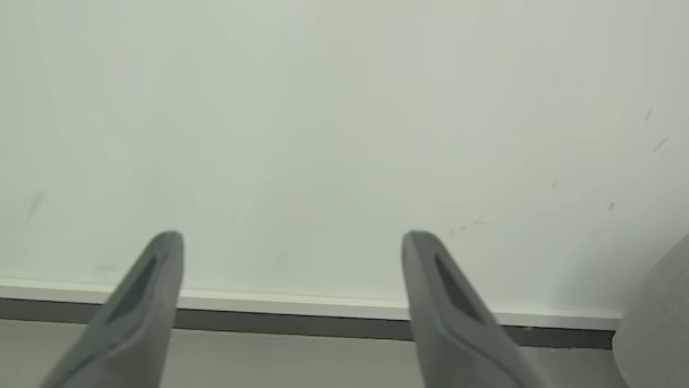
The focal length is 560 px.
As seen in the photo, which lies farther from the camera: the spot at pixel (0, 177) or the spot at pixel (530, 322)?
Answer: The more distant is the spot at pixel (530, 322).
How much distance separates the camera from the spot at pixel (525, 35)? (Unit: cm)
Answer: Roughly 65.3 cm.
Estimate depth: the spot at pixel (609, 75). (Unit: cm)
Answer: Roughly 68.7 cm.
